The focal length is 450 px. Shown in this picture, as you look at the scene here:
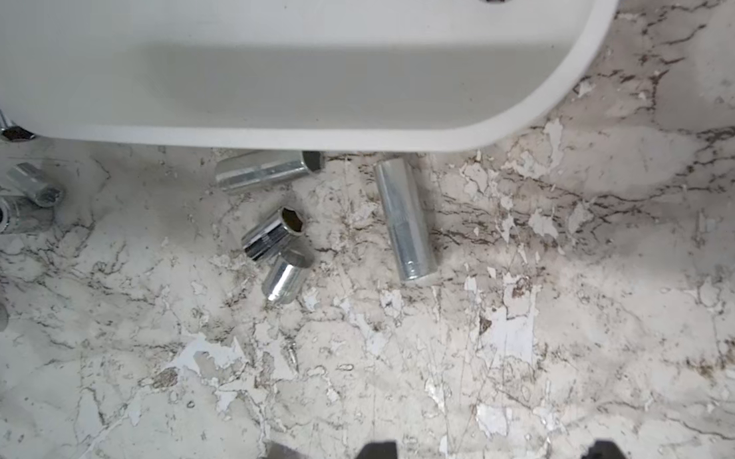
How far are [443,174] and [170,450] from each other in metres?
0.205

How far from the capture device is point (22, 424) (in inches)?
12.86

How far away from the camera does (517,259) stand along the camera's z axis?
181mm

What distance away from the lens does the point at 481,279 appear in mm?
189

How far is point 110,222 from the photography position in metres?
0.284

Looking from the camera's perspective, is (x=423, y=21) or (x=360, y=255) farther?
(x=360, y=255)

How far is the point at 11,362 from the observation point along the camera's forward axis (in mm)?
327

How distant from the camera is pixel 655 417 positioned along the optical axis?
0.158 m

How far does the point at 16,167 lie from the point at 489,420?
28.2 cm

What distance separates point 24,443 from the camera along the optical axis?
1.073 feet

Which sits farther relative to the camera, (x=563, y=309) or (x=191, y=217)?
(x=191, y=217)

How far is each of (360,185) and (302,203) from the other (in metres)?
0.032

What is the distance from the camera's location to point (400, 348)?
0.684ft

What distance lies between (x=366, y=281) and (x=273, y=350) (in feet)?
0.203

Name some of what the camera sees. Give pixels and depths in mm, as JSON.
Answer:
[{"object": "storage box", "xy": [42, 29], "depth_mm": 226}]

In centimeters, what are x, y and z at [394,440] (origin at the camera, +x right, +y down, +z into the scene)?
(1.4, 9.1, 21.3)

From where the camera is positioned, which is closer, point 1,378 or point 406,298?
point 406,298

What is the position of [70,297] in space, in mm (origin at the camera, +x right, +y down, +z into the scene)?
(-161, 35, 302)
